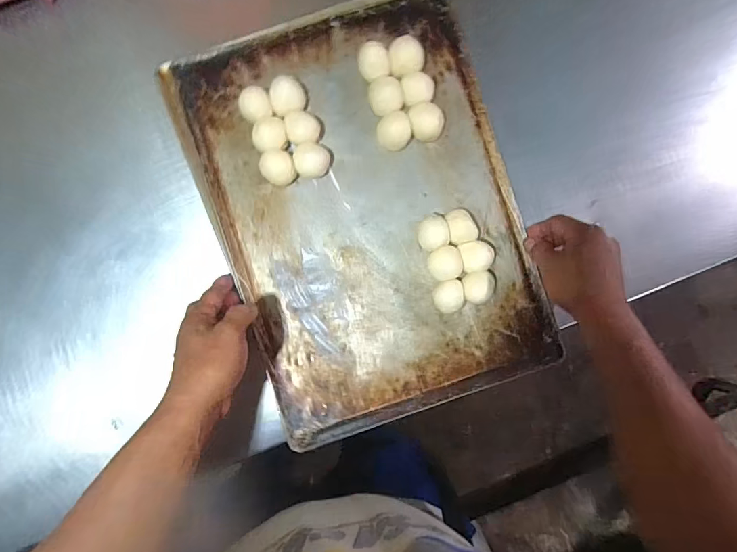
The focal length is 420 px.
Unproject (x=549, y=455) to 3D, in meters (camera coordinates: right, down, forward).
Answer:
(0.544, 0.537, 1.243)

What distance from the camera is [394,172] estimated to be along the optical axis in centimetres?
47.6

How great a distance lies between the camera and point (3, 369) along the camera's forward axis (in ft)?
1.524

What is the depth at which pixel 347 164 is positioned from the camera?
476 mm

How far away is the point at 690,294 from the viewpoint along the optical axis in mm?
1278

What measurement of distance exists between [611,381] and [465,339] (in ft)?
0.495

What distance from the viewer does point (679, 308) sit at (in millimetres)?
1307

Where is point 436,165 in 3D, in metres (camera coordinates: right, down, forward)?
(0.078, -0.127, 0.480)

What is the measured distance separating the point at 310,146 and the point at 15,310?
369 millimetres

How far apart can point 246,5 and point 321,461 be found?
641mm

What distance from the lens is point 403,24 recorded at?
0.474 meters

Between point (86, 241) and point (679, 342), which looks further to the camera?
point (679, 342)

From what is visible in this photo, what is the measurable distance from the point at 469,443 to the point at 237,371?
3.479ft

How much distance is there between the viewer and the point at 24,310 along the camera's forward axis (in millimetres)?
467

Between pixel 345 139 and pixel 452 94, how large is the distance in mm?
133

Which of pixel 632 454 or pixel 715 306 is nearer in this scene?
pixel 632 454

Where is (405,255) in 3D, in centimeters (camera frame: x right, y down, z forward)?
(4.2, -2.4, 48.1)

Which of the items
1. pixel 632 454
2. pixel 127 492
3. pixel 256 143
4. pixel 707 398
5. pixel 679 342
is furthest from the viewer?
pixel 679 342

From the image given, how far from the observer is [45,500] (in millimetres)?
467

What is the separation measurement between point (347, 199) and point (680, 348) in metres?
1.379

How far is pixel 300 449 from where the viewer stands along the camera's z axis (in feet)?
1.533

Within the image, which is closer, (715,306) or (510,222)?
(510,222)

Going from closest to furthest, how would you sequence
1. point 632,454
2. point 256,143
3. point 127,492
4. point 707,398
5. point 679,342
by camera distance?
point 127,492
point 632,454
point 256,143
point 707,398
point 679,342
